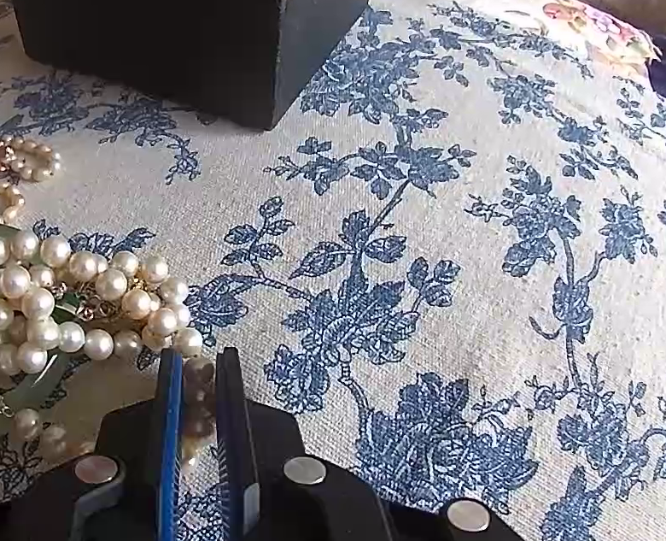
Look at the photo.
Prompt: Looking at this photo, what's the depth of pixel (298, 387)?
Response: 13.3 cm

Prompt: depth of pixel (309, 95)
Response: 20.7 cm

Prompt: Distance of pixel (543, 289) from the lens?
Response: 16.7 cm

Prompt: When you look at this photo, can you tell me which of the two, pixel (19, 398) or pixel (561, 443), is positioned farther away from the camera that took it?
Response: Pixel (561, 443)

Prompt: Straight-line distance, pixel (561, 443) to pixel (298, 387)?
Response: 7.8 cm

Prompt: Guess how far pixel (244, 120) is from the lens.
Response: 18.5 cm

